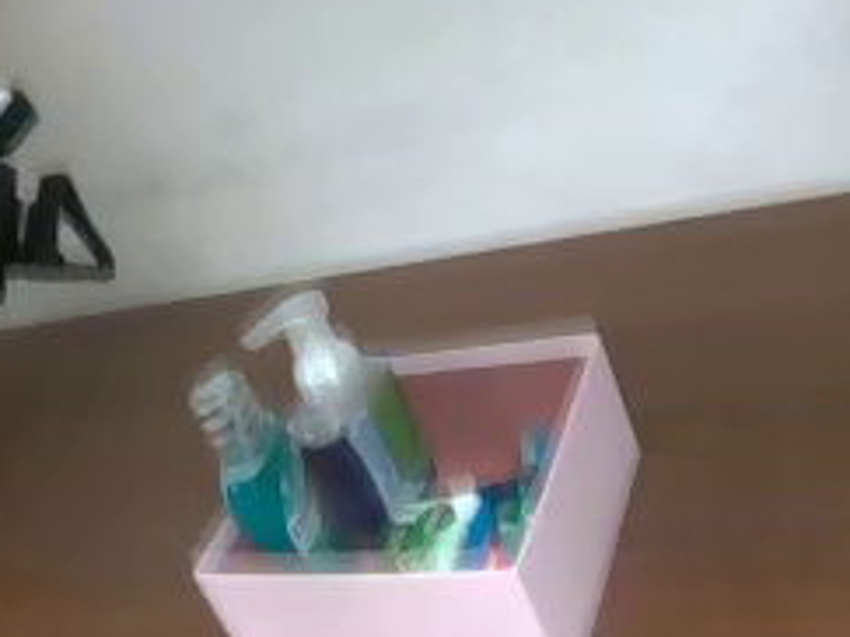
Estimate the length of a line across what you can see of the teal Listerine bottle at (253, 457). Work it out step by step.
True size ≈ 10.8 cm
Endpoints: (221, 363), (286, 552)
Size in pixels = sqrt((286 - 221)^2 + (552 - 363)^2) = 200 px
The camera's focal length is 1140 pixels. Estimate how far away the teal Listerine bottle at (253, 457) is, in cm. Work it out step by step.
Depth = focal length * true size / size in pixels = 1140 * 10.8 / 200 = 61.6 cm
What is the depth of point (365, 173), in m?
1.044
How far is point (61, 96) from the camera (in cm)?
111.8
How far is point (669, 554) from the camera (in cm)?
62.5
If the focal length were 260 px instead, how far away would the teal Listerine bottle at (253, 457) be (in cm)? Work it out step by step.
Depth = focal length * true size / size in pixels = 260 * 10.8 / 200 = 14.0 cm
